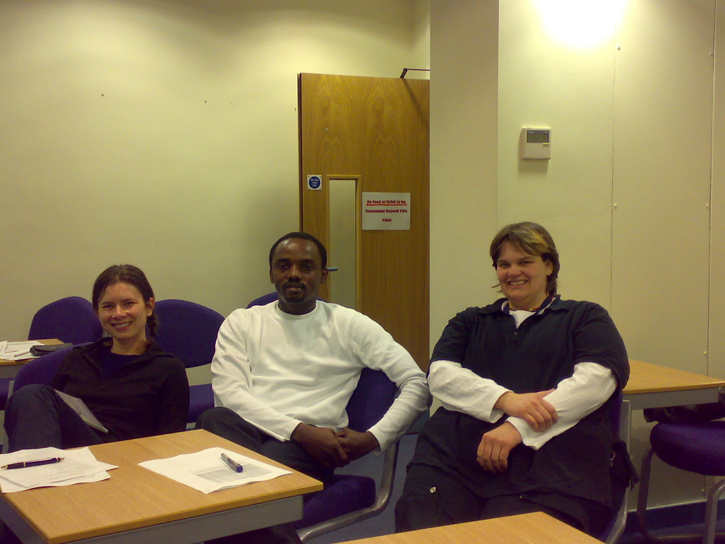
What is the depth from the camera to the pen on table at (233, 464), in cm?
138.7
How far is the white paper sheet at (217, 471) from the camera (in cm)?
137.3
